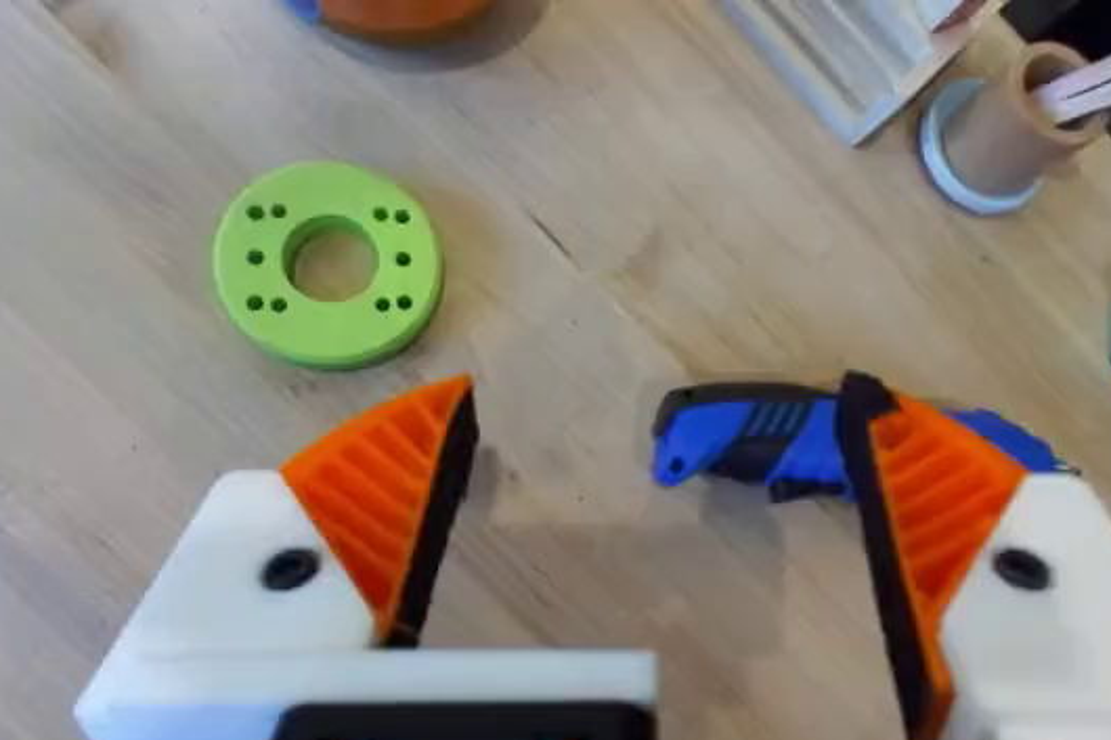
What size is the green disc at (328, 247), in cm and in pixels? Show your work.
Physical span: about 8.8 cm
Edge pixels: (328, 162), (328, 367)
Span in pixels = 367 - 162 = 205 px
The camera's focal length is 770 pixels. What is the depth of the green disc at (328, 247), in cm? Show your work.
Depth = focal length * physical span / span in pixels = 770 * 8.8 / 205 = 33.1 cm
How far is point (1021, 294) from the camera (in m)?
0.439
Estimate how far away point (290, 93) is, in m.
0.346
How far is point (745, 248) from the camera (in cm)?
39.5
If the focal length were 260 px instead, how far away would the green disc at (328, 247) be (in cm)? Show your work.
Depth = focal length * physical span / span in pixels = 260 * 8.8 / 205 = 11.2 cm
